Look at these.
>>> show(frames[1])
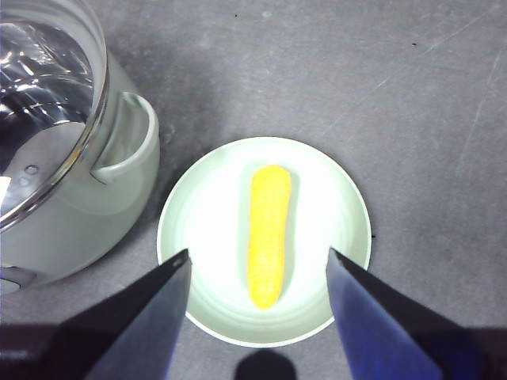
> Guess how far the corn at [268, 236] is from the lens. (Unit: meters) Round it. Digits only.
0.32
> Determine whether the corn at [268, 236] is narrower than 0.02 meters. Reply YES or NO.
NO
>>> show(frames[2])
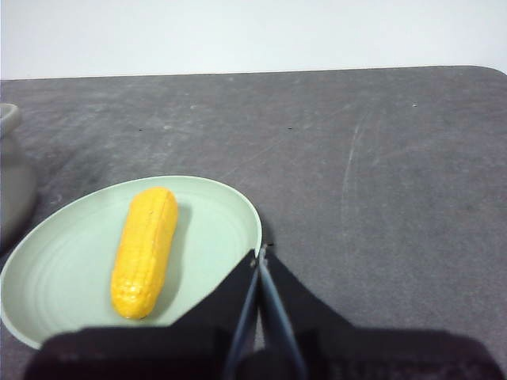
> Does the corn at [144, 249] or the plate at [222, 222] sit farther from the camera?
plate
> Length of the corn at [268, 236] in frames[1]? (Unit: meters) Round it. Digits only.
0.13
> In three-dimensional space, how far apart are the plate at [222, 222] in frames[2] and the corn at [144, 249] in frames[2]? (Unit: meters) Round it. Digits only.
0.09
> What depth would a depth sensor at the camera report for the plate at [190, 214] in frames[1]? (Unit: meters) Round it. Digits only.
0.36
